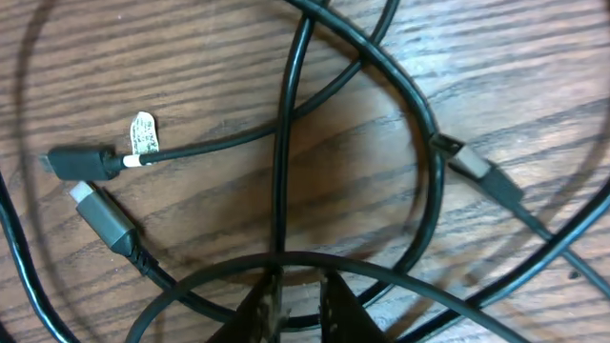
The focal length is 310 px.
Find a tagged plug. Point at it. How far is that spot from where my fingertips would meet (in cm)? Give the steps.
Where the fingertips would meet: at (302, 281), depth ≈ 9.5 cm
Tagged plug: at (85, 163), depth ≈ 10.9 cm
Forward = object depth - fingertip depth = 10.9 - 9.5 = 1.4 cm
Right of the fingertips ≈ -7.7 cm
Down from the fingertips ≈ -3.7 cm
Distance = sqrt(forward^2 + right^2 + down^2) = sqrt(1.4^2 + (-7.7)^2 + (-3.7)^2) = 8.7 cm
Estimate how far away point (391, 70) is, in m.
0.096
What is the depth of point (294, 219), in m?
0.111
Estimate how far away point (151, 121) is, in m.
0.110
